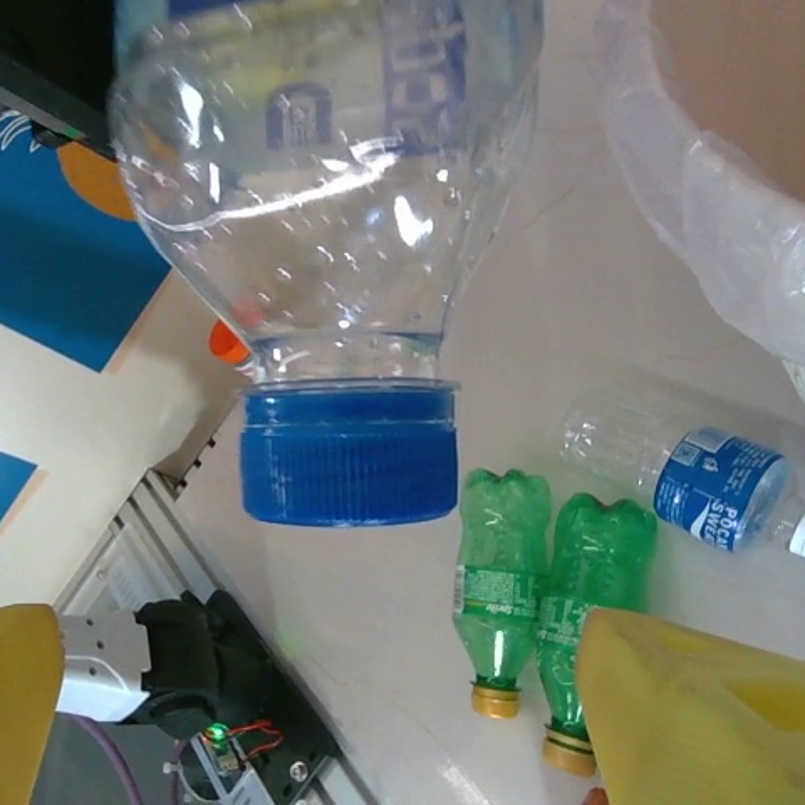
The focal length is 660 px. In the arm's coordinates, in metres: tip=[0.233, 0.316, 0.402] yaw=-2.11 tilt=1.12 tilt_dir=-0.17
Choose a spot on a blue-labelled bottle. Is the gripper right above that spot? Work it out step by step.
Blue-labelled bottle: at (322, 151)
Spot straight below the gripper: (737, 750)
Offset right in the image ~ 0.027 m (as if seen from straight overhead; perspective puts the point's pixel left of the landing spot)
Offset up in the image ~ 0.049 m
Image right, in the arm's axes = (cos(yaw), sin(yaw)) = (cos(-2.11), sin(-2.11)) = (-0.513, -0.858)
Image up, in the arm's axes = (-sin(yaw), cos(yaw)) = (0.858, -0.513)
Move = offset right * image right + offset up * image up = 0.027 * (-0.513, -0.858) + 0.049 * (0.858, -0.513) = (0.028, -0.048) m
New position = tip + move = (0.233, 0.316) + (0.028, -0.048) = (0.261, 0.268) m
Distance to move = sqrt(0.028**2 + (-0.048)**2) = 0.056 m
Lined up (within 0.02 m)? 0.056 >= 0.02, so no
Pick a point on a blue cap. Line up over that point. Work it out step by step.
Blue cap: at (344, 453)
Spot straight below the gripper: (737, 750)
Offset right in the image ~ 0.015 m (as if seen from straight overhead; perspective puts the point's pixel left of the landing spot)
Offset up in the image ~ 0.020 m
Image right, in the arm's axes = (cos(yaw), sin(yaw)) = (cos(-2.11), sin(-2.11)) = (-0.513, -0.858)
Image up, in the arm's axes = (-sin(yaw), cos(yaw)) = (0.858, -0.513)
Move = offset right * image right + offset up * image up = 0.015 * (-0.513, -0.858) + 0.020 * (0.858, -0.513) = (0.009, -0.023) m
New position = tip + move = (0.233, 0.316) + (0.009, -0.023) = (0.242, 0.293) m
Distance to move = sqrt(0.009**2 + (-0.023)**2) = 0.025 m
Lined up already (within 0.02 m)? 0.025 >= 0.02, so no
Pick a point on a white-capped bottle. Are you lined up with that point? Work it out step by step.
White-capped bottle: at (710, 482)
Spot straight below the gripper: (737, 750)
Offset right in the image ~ 0.031 m (as if seen from straight overhead; perspective puts the point's pixel left of the landing spot)
Offset up in the image ~ 0.129 m
Image right, in the arm's axes = (cos(yaw), sin(yaw)) = (cos(-2.11), sin(-2.11)) = (-0.513, -0.858)
Image up, in the arm's axes = (-sin(yaw), cos(yaw)) = (0.858, -0.513)
Move = offset right * image right + offset up * image up = 0.031 * (-0.513, -0.858) + 0.129 * (0.858, -0.513) = (0.095, -0.093) m
New position = tip + move = (0.233, 0.316) + (0.095, -0.093) = (0.328, 0.223) m
Distance to move = sqrt(0.095**2 + (-0.093)**2) = 0.133 m
Lined up (within 0.02 m)? 0.133 >= 0.02, so no
